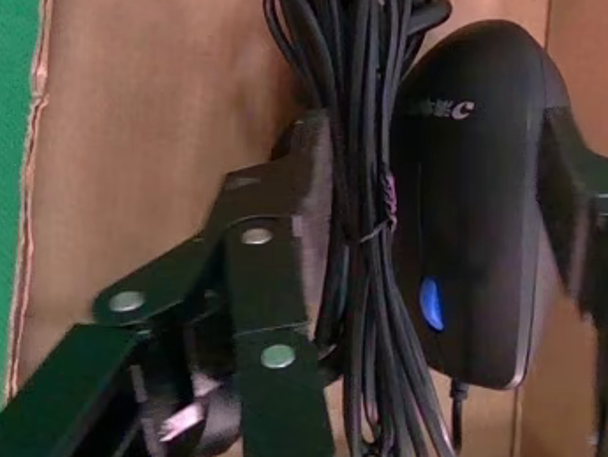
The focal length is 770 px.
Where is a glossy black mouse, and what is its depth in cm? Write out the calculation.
Position in the image: (471, 202)
Opposite edges: (453, 383), (484, 22)
Size in pixels = √((484 − 453)² + (383 − 22)²) = 362 px
True size ≈ 9.2 cm
Depth = focal length × true size / size in pixels = 770 × 9.2 / 362 = 19.6 cm
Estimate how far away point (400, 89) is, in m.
0.208
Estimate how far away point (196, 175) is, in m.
0.205
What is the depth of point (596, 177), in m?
0.133
